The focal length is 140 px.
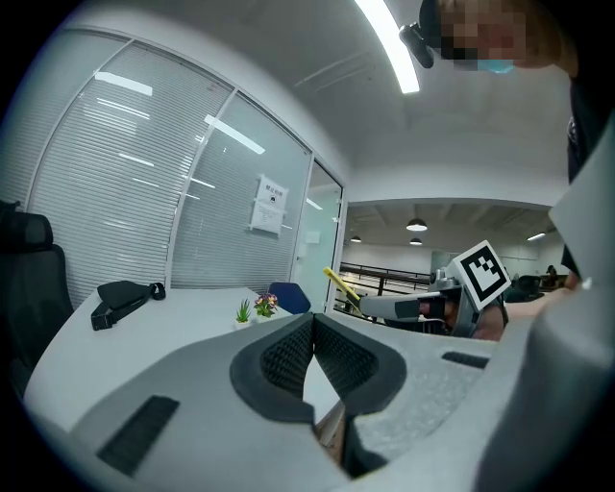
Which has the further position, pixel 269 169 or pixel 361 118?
pixel 361 118

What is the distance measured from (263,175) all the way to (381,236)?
4.687m

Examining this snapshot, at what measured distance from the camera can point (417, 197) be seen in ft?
5.597

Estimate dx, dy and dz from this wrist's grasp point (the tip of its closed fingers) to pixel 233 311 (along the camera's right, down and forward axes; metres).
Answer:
(-0.394, 0.289, 0.536)

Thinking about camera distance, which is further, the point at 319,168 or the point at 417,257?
the point at 417,257

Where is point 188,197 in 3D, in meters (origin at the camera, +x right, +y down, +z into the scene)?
(-0.769, -0.300, 0.746)

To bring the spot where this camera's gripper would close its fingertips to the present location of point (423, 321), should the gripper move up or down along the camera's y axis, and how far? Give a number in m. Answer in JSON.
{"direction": "down", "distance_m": 0.041}

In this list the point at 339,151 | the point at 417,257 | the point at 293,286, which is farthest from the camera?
the point at 417,257

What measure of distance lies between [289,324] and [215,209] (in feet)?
3.512

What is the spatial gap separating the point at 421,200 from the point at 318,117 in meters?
1.864

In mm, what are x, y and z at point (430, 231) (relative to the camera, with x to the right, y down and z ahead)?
(4341, -477, 4334)

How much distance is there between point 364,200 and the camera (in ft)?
7.284

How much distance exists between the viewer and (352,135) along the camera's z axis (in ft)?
7.750

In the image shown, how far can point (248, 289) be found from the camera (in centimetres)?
105.2

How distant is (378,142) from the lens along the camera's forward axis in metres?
2.209

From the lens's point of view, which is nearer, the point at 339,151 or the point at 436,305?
the point at 436,305

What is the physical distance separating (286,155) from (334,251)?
1508 mm

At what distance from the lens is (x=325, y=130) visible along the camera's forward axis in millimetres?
1779

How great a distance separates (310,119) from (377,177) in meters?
1.354

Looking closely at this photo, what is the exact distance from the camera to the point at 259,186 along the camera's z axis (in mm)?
1139

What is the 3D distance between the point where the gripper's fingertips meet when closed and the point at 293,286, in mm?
1208

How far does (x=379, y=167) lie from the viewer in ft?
7.040

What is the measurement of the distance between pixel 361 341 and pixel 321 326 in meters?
0.035

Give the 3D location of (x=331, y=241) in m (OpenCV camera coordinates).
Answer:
(0.328, -0.040, 2.174)

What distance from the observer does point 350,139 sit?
7.855 feet

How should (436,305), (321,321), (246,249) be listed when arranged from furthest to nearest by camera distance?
1. (246,249)
2. (436,305)
3. (321,321)

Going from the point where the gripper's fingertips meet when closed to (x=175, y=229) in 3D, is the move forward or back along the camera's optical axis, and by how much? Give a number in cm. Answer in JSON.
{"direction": "forward", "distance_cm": 57.4}
